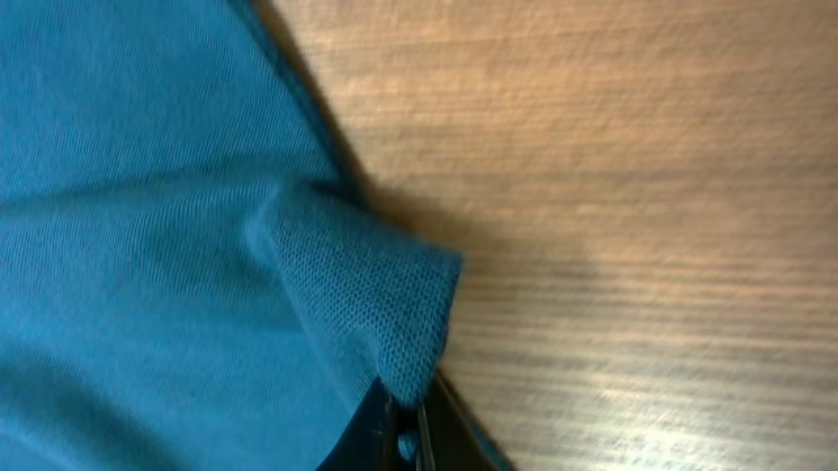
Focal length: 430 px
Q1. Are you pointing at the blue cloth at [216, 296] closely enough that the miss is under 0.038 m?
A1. No

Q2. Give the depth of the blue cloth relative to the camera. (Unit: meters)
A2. 0.123

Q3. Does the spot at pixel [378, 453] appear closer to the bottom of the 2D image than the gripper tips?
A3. Yes

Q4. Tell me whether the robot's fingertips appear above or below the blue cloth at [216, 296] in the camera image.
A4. Below

